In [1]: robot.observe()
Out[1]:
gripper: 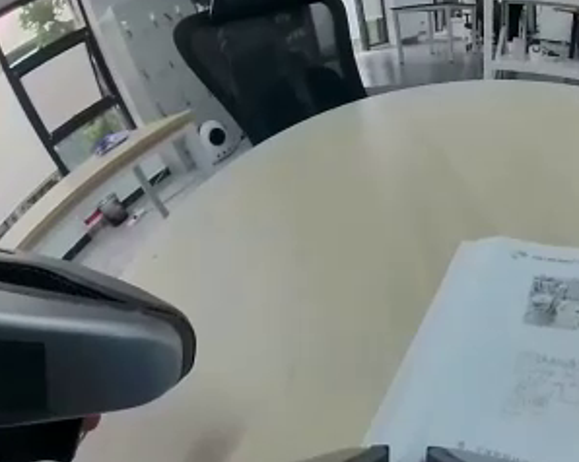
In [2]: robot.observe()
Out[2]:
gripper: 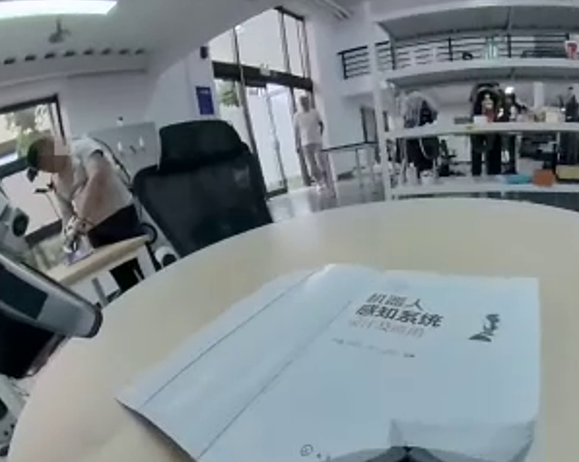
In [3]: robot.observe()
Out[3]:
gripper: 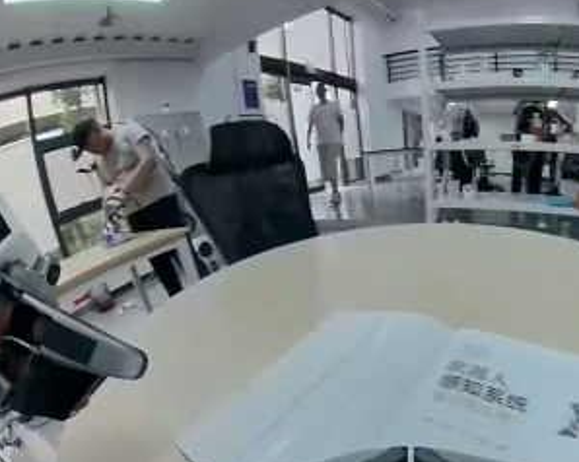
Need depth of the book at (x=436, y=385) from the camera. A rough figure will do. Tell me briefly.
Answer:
Around 208 millimeters.
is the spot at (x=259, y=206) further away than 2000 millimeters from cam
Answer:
No
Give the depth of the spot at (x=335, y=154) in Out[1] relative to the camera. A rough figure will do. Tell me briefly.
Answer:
Looks like 359 millimeters.
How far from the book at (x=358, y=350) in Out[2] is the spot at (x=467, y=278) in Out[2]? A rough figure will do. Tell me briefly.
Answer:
roughly 147 millimeters
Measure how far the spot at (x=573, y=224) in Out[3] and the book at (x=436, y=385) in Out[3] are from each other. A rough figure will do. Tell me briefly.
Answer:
The distance is about 2705 millimeters.
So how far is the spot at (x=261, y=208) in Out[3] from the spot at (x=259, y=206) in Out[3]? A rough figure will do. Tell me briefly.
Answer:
Somewhere around 10 millimeters.
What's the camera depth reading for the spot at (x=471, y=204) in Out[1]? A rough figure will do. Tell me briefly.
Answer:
It's 196 millimeters away.
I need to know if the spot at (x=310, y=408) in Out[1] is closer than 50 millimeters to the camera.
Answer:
No
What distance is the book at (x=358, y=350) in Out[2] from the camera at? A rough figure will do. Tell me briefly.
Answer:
208 millimeters or so.
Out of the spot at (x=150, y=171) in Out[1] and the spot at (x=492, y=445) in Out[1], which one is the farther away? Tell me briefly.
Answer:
That's the spot at (x=150, y=171) in Out[1].
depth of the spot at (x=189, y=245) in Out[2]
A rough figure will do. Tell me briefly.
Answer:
Approximately 1120 millimeters.
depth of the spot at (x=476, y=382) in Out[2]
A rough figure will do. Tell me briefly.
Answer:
Looks like 136 millimeters.
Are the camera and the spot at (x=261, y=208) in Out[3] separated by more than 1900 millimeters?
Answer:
No
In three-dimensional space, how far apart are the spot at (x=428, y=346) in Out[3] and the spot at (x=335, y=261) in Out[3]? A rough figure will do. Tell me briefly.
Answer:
It's about 374 millimeters.
